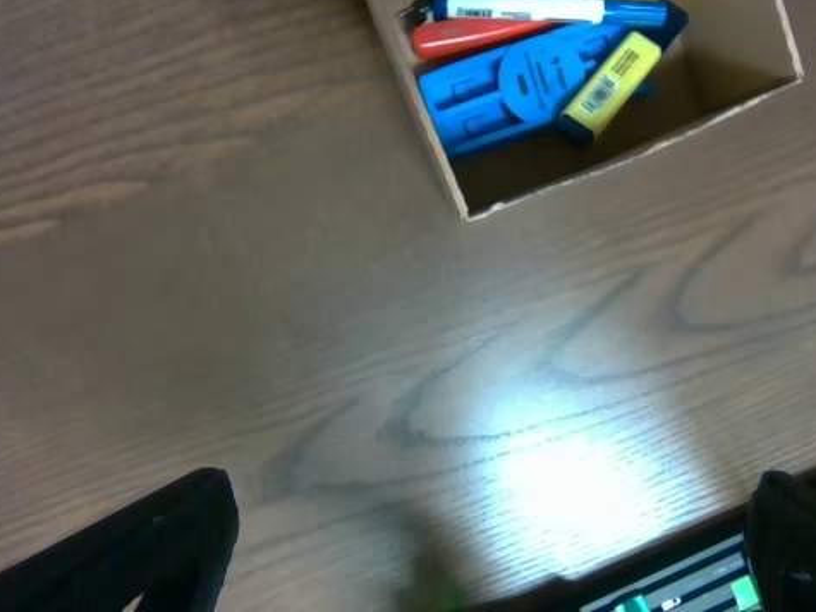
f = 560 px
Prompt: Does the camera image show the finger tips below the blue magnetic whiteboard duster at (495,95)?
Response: yes

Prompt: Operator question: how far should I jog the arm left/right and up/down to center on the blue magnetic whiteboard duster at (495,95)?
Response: right: 0.5 cm / up: 3.6 cm

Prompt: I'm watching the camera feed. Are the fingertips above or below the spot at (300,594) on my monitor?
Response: above

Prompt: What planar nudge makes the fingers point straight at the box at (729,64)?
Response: right: 14.7 cm / up: 5.4 cm

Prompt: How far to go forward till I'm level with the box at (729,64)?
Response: 29.4 cm

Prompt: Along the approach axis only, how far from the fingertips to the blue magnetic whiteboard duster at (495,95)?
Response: 29.2 cm

